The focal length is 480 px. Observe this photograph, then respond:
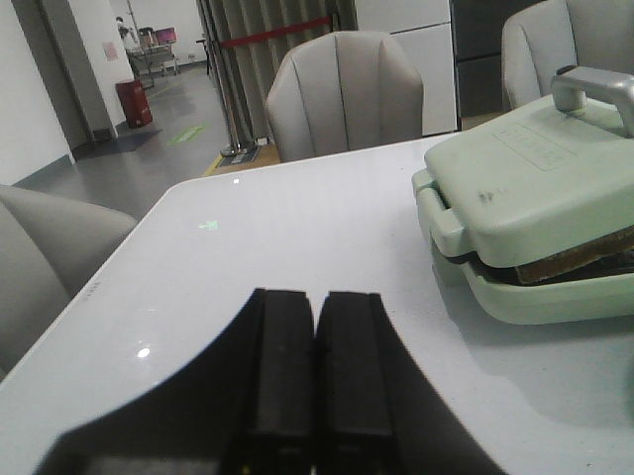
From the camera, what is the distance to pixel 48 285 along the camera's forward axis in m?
0.690

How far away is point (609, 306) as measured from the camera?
1.120ft

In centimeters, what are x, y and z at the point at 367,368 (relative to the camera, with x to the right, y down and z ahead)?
(0.9, 2.7, 8.5)

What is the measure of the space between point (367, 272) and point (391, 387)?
433mm

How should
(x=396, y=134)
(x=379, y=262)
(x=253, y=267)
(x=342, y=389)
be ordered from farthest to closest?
1. (x=396, y=134)
2. (x=253, y=267)
3. (x=379, y=262)
4. (x=342, y=389)

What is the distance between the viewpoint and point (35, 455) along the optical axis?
1.184 ft

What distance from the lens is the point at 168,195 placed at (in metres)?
0.885

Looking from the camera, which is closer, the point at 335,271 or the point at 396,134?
the point at 335,271

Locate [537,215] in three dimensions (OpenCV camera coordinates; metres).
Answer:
(0.147, 0.000, 0.327)

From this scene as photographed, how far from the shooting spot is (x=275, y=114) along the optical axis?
4.853ft

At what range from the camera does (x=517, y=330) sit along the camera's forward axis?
38.7 cm

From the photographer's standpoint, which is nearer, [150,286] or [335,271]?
[335,271]

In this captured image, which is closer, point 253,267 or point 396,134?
point 253,267

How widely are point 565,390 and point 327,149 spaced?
1326 mm

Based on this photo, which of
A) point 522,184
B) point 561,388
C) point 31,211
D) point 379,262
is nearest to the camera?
point 561,388

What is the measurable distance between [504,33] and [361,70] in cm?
43.8

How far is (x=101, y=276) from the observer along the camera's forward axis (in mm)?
623

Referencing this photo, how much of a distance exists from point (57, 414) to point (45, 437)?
0.024 m

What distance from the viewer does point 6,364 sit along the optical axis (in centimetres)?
61.5

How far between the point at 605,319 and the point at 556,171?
12.4cm

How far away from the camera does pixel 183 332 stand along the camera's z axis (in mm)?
473

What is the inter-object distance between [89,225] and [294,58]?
98.5 cm

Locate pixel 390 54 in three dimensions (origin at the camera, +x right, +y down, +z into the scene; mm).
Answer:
(221, -488, 1480)
